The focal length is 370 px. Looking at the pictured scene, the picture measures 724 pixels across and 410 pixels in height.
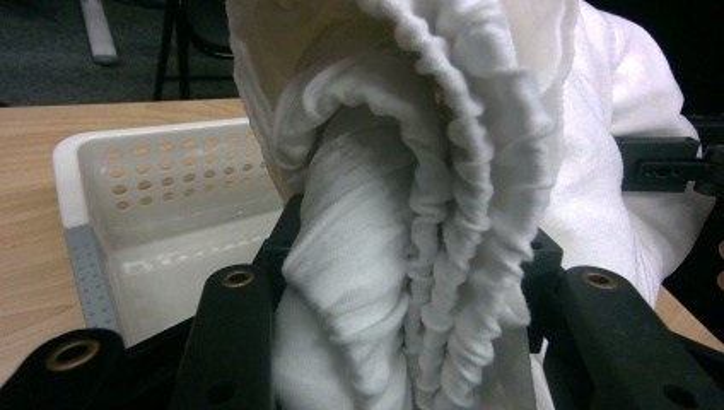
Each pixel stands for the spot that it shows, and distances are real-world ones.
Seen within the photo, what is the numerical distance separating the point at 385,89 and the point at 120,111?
0.364 m

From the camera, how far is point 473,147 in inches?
2.29

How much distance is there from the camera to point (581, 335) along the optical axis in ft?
0.193

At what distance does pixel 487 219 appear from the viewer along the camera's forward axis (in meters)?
0.063

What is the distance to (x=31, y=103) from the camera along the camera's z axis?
38.82 inches

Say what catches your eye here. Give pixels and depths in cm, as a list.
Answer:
- perforated basket [161, 222]: 28.1 cm

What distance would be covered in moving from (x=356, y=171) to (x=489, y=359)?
0.043 m

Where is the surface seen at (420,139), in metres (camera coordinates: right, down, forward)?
(0.010, -0.012, 0.065)

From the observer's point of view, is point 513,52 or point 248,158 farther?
point 248,158

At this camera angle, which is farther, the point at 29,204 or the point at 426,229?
the point at 29,204

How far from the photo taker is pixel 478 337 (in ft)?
0.223

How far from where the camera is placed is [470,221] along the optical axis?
0.064 meters

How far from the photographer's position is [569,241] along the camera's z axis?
9.9 centimetres

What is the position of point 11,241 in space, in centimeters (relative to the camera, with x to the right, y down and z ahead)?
(-22.8, 2.4, 23.9)

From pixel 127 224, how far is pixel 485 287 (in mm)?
281

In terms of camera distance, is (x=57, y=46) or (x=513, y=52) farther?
(x=57, y=46)

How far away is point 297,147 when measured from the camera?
0.088 m

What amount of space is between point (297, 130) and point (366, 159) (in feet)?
0.062
